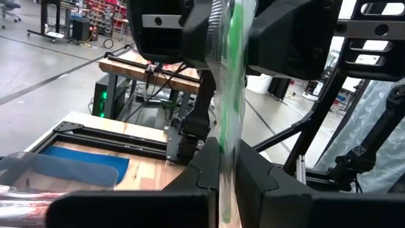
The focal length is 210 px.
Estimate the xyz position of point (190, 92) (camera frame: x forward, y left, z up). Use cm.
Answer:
(163.2, 9.2, 16.5)

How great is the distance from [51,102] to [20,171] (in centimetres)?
253.7

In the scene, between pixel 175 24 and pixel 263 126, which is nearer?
pixel 175 24

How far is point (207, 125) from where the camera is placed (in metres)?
0.598

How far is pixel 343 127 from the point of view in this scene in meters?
2.197

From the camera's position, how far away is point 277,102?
519.6 cm

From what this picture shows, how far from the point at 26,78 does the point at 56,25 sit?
2.963m

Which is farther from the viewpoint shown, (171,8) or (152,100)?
(152,100)

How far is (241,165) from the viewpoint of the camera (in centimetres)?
7.6

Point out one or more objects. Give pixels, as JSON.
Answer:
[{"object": "wrapper", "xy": [227, 181]}]

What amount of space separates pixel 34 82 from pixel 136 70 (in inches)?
86.03

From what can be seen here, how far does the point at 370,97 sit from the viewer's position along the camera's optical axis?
76.02 inches

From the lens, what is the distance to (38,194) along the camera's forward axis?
14.59 inches

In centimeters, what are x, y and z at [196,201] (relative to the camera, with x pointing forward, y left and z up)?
(3.4, 0.1, -1.5)

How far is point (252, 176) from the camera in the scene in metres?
0.066

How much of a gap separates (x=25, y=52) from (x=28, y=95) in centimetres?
193.1

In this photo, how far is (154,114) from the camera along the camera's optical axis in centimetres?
268.8

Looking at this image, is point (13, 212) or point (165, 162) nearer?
point (13, 212)
